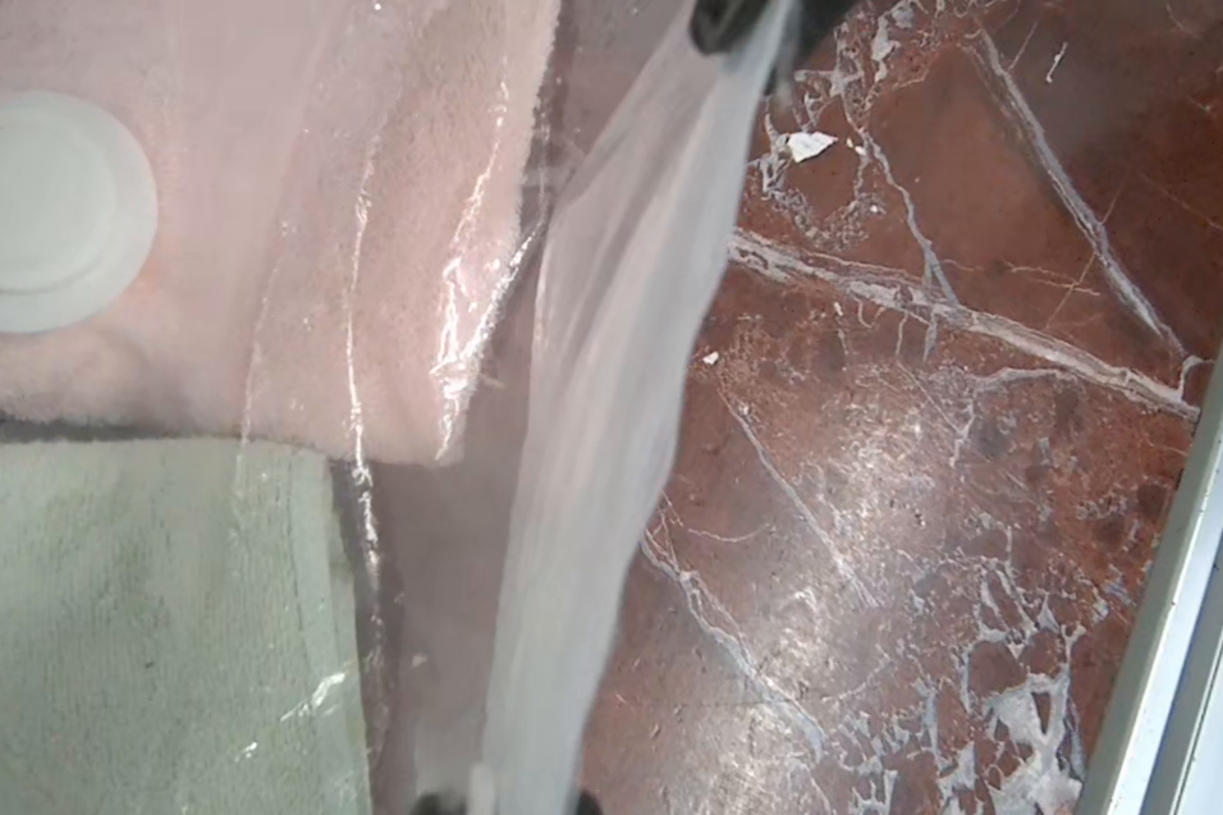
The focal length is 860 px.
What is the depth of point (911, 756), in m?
0.242
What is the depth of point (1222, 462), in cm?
27.4
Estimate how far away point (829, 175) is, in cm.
28.2
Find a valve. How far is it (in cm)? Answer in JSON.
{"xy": [27, 214], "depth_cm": 18.2}
